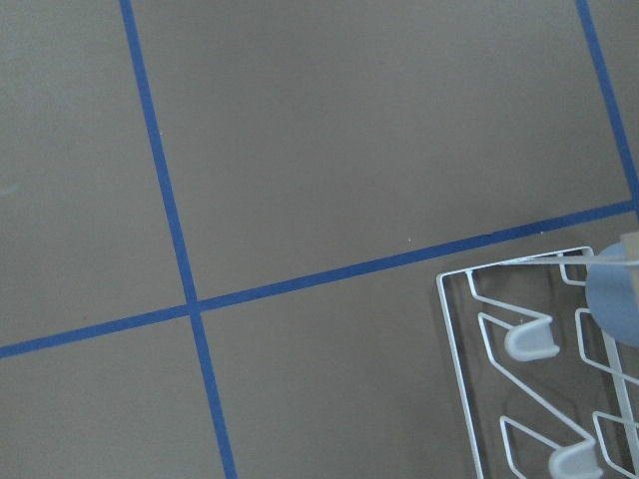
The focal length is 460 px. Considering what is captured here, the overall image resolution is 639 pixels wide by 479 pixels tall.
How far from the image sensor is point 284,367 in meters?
0.408

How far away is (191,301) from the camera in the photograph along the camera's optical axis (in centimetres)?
41.4

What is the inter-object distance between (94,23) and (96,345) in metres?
0.296

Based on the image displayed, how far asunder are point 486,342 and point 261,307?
198 mm

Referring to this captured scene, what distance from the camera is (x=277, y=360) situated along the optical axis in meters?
0.409

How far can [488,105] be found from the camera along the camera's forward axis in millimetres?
413

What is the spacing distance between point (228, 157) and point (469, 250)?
23.1 cm

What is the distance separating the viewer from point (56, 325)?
0.417 metres

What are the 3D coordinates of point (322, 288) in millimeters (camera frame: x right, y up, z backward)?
(3, -42, -410)

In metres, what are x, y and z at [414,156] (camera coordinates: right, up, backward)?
(0.085, 0.076, -0.413)

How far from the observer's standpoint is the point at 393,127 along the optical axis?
415 mm

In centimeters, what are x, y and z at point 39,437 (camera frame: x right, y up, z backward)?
(-25.1, -17.6, -41.4)

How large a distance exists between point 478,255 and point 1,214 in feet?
1.419

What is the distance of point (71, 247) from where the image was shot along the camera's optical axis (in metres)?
0.419

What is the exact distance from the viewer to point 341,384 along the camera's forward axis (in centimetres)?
40.6

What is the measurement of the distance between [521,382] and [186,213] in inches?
12.99

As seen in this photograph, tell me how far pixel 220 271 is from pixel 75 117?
7.69 inches

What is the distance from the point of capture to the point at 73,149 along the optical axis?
0.422m
